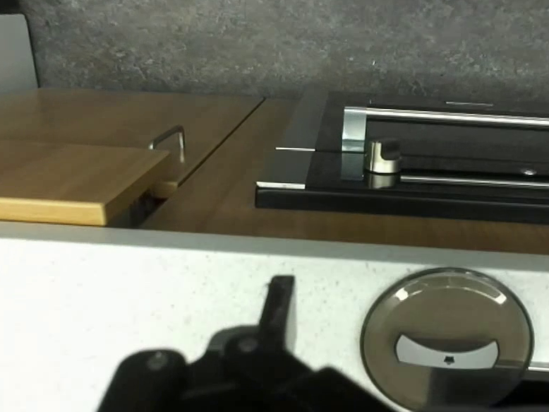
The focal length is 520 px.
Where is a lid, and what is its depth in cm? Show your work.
Position in the image: (448, 340)
Edges: (360, 344), (532, 331)
Size in the image = sqrt((532 - 360)**2 + (344 - 331)**2) = 172 px
Real size ~ 11.1 cm
Distance from the camera = focal length * real size / size in the image = 520 * 11.1 / 172 = 33.6 cm
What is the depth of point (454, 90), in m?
1.08
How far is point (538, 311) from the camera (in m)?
0.34
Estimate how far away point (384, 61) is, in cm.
106.9
